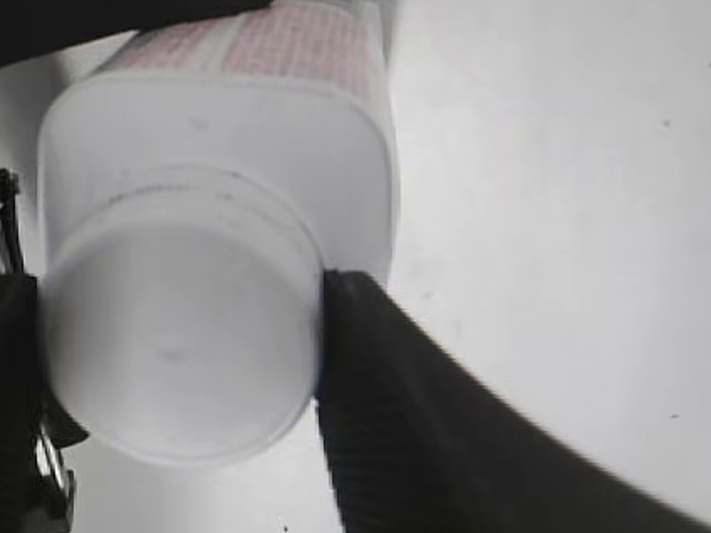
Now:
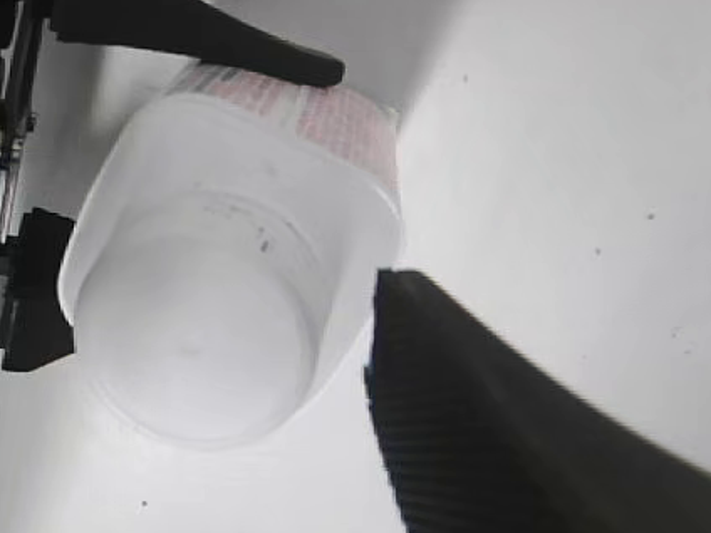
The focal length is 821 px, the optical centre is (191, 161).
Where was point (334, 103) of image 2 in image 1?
[275, 20]
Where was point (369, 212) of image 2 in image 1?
[331, 122]
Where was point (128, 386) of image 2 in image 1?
[126, 426]
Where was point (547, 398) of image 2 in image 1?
on the gripper
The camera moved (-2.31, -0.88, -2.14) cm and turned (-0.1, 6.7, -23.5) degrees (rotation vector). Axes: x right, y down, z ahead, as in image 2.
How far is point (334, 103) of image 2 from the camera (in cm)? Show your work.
Same point in image 1: (275, 20)
Lens distortion: small
With the camera's turn undone = (275, 20) rotated by (0.1, -6.7, 23.5) degrees = (230, 45)
Shift in x = 230 − 334 = -104 px
Pixels from centre = 230 − 191 = 39 px
Depth = (focal length × move right − pixels from centre × move ahead) / shift = (821 × (-2.31) − 39 × (-2.14)) / (-104) = (-1896.51 − (-83.46)) / (-104) = -1813.05 / (-104) = 17.4 cm
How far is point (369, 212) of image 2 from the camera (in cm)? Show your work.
Same point in image 1: (331, 122)
Lens distortion: small
With the camera's turn undone = (331, 122) rotated by (0.1, -6.7, 23.5) degrees = (240, 160)
Shift in x = 240 − 369 = -129 px
Pixels from centre = 240 − 191 = 49 px
Depth = (focal length × move right − pixels from centre × move ahead) / shift = (821 × (-2.31) − 49 × (-2.14)) / (-129) = (-1896.51 − (-104.86)) / (-129) = -1791.65 / (-129) = 13.9 cm
